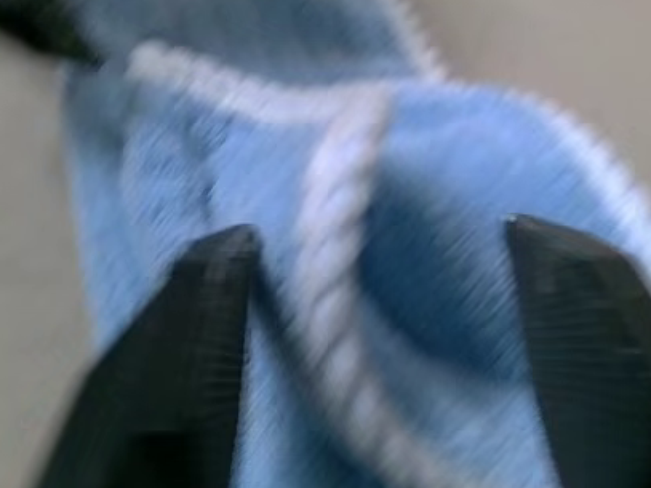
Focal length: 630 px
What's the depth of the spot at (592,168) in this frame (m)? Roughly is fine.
0.12 m, roughly.

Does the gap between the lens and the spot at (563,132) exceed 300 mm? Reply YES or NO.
NO

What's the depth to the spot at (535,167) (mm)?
Around 116 mm.

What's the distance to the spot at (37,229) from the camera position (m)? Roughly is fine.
Depth: 0.16 m.

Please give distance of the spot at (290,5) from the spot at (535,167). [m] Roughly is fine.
Roughly 0.12 m.

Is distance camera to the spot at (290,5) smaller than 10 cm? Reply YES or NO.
NO

